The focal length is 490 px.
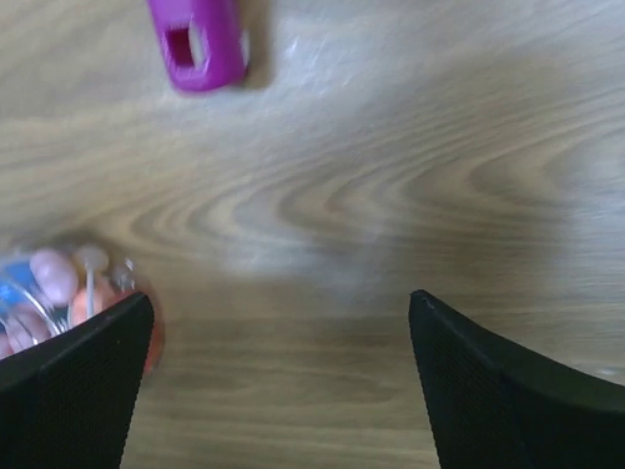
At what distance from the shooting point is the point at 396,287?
0.173 metres

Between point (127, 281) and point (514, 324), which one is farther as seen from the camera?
point (127, 281)

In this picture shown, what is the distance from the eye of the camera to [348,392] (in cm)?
19.4

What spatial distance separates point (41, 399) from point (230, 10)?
120 millimetres

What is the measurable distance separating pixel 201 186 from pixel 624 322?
15.0 centimetres

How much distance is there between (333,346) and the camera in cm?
19.0

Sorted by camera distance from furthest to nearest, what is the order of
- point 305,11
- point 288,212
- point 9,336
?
point 9,336, point 288,212, point 305,11

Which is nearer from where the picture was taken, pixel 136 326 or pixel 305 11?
pixel 136 326

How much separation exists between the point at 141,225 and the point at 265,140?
7.0 centimetres

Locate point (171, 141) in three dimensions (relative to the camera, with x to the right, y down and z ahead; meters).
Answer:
(-0.054, -0.036, 0.187)

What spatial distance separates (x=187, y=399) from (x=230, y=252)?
82mm

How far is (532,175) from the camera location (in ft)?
0.483

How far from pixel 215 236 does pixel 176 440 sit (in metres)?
0.114

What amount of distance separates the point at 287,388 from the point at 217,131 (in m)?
0.108

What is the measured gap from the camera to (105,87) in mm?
191

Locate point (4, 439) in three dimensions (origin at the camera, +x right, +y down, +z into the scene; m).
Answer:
(-0.048, 0.032, 0.074)

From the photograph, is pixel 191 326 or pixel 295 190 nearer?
pixel 295 190

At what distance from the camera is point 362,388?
0.191 m

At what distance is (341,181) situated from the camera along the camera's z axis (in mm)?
168

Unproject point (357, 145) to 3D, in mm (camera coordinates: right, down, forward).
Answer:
(15, -29, 163)

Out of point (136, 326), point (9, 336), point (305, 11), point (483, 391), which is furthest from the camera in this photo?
point (9, 336)

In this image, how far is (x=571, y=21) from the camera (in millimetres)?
132

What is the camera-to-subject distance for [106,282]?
0.208 m
